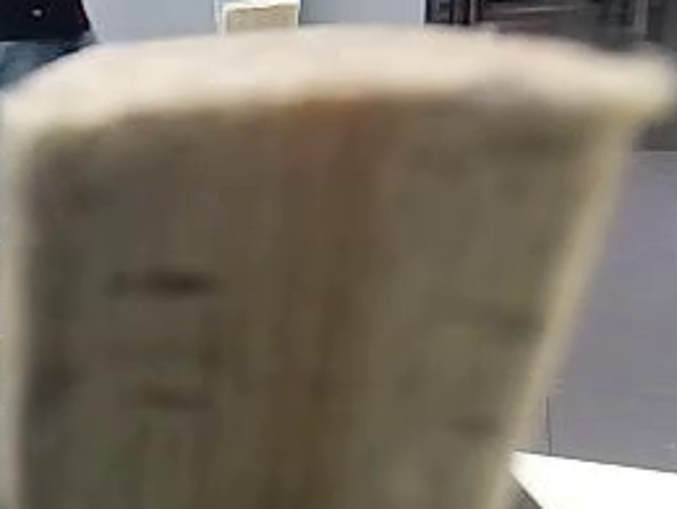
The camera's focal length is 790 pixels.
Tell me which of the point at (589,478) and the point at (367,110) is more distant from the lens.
The point at (589,478)
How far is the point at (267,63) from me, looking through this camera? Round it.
0.04m
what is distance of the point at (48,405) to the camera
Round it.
0.05m
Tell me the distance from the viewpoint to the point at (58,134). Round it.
0.04m
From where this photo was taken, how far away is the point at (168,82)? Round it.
0.04m
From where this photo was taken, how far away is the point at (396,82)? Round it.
0.04m
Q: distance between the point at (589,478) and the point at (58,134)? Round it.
0.37m
